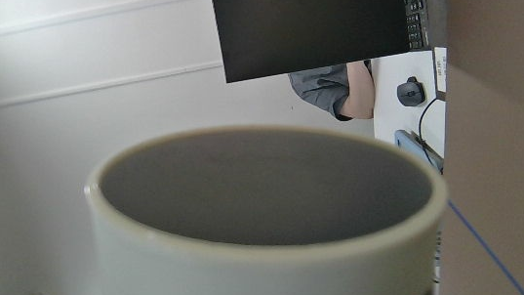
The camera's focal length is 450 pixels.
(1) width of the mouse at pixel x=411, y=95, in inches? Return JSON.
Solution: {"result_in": 2.8}
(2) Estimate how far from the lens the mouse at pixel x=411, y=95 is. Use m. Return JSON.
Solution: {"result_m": 1.085}
